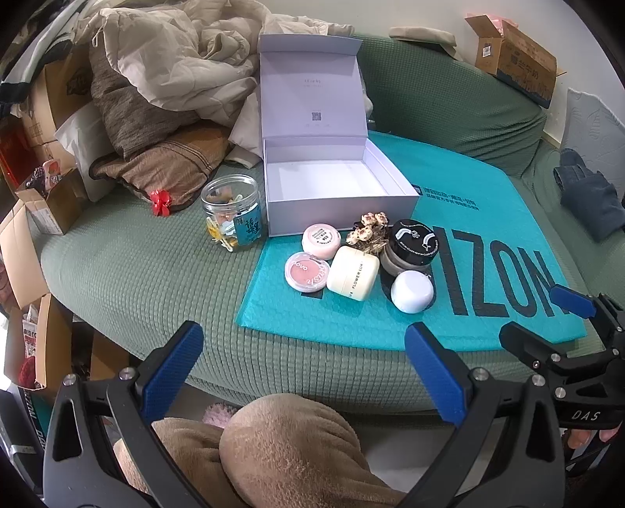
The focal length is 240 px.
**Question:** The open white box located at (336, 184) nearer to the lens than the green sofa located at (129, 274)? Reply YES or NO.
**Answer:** NO.

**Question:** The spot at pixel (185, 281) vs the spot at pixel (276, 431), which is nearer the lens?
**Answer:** The spot at pixel (276, 431).

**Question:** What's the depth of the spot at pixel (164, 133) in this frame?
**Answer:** About 365mm.

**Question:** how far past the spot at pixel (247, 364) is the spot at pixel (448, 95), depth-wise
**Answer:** About 274mm.

